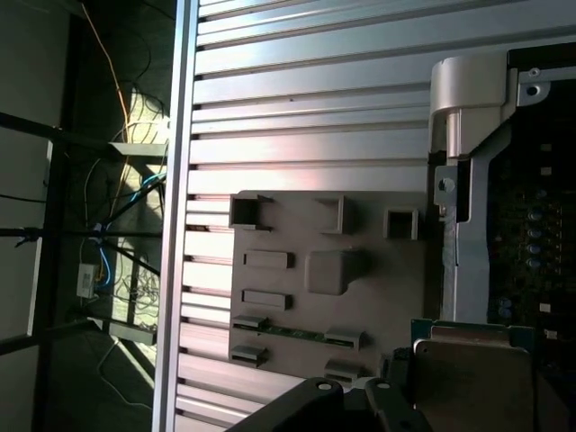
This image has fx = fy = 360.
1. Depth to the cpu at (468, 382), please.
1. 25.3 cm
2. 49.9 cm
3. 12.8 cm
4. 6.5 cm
3
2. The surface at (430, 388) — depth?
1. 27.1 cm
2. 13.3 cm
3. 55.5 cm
2
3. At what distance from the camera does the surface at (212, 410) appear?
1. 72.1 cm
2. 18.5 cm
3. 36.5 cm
3
